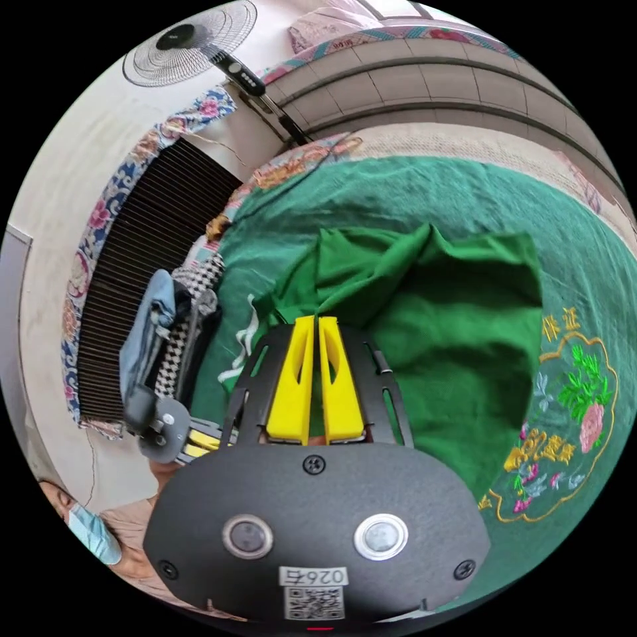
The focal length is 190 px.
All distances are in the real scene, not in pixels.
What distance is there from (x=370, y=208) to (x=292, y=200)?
288 millimetres

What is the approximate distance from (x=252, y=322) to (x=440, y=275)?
43.5 centimetres

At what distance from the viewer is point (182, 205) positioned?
0.77 meters

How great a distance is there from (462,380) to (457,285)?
139mm

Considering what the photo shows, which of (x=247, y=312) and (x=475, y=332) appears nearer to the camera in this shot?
(x=475, y=332)

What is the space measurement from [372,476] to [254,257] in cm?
64.2

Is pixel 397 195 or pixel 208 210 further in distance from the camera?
pixel 208 210

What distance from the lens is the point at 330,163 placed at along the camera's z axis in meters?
0.49

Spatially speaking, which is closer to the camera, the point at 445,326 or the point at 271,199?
the point at 445,326

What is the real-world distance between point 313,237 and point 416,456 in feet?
1.62

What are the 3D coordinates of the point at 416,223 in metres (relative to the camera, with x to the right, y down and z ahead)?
(0.192, -0.193, 0.301)

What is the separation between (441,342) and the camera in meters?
0.22

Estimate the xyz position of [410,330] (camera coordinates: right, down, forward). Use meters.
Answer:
(0.137, 0.009, 0.253)

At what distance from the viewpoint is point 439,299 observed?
0.24m

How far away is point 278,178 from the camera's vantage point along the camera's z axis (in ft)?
1.98

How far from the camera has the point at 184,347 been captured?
53.6 cm

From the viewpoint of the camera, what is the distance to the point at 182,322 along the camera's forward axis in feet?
1.68

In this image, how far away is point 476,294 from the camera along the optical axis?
21.0cm

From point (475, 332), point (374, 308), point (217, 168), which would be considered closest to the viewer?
point (475, 332)

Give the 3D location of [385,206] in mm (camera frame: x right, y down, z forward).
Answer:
(147, -253, 339)

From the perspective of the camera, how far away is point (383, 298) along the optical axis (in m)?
0.28

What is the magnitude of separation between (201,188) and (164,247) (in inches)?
16.26

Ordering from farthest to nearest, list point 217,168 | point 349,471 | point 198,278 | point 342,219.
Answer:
point 217,168, point 198,278, point 342,219, point 349,471
